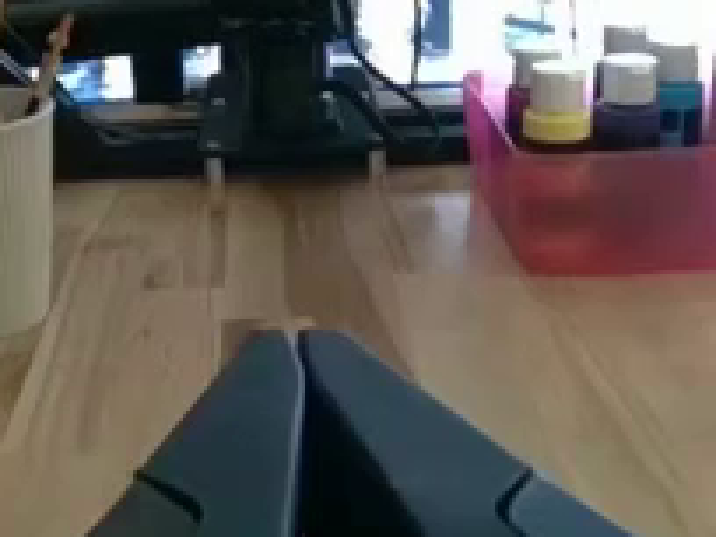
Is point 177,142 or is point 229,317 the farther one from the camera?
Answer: point 177,142
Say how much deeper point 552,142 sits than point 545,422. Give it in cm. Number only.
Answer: 12.2
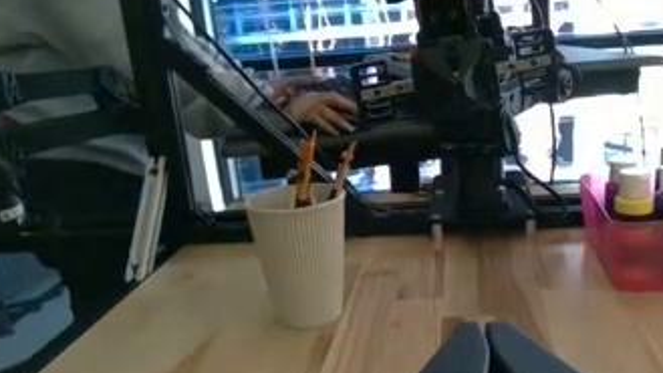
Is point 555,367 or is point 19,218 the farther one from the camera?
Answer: point 19,218
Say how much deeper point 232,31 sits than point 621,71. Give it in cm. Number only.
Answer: 274.0
